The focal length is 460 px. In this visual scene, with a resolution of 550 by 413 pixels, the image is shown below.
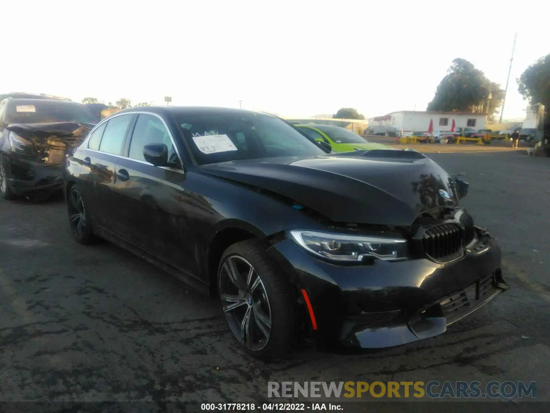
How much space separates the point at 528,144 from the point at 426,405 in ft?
144

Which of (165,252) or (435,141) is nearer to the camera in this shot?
(165,252)

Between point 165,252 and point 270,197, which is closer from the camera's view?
point 270,197

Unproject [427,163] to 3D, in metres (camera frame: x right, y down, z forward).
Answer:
(1.05, -0.30, 3.14)

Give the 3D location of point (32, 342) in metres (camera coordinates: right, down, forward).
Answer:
(-1.64, 0.91, 3.09)

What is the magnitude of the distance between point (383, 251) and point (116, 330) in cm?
200

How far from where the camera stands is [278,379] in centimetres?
270

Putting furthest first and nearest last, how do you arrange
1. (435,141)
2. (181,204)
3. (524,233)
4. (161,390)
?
(435,141) → (524,233) → (181,204) → (161,390)

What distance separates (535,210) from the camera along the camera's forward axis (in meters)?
7.64

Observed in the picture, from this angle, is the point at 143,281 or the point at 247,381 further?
the point at 143,281

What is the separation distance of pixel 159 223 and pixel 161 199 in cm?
21

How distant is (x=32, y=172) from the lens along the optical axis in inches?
279

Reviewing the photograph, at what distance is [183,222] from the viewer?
331cm

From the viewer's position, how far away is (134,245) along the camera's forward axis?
410 centimetres

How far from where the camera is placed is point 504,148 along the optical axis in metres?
33.1

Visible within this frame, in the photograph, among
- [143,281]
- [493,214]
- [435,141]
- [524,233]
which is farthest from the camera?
[435,141]

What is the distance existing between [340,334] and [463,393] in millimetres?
820

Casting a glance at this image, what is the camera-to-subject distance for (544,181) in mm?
11750

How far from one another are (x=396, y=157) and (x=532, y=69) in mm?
41087

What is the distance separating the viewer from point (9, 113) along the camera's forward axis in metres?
8.70

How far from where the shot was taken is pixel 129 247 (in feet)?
13.8

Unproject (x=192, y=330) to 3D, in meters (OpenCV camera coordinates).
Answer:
(-0.59, 0.89, 3.29)

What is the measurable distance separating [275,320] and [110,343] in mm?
1242
